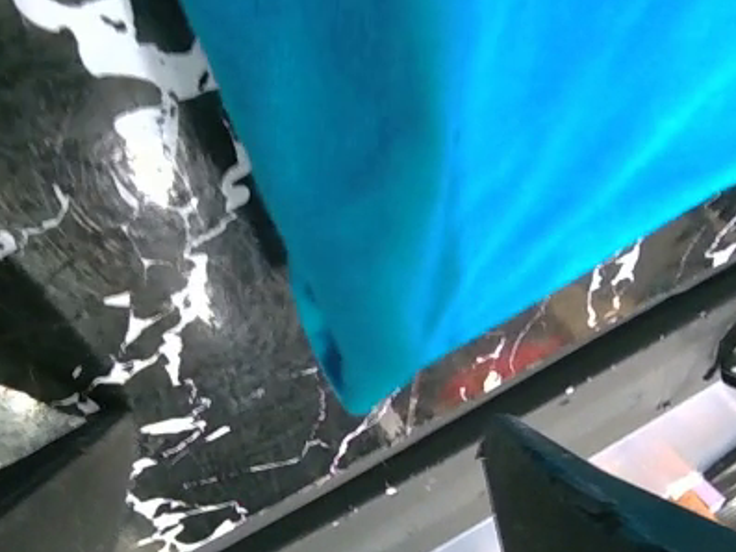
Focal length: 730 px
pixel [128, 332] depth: 5.0 inches
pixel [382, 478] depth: 10.5 inches
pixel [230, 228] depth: 4.8 inches
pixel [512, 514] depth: 4.8 inches
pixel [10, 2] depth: 3.1 inches
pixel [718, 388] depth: 17.8 inches
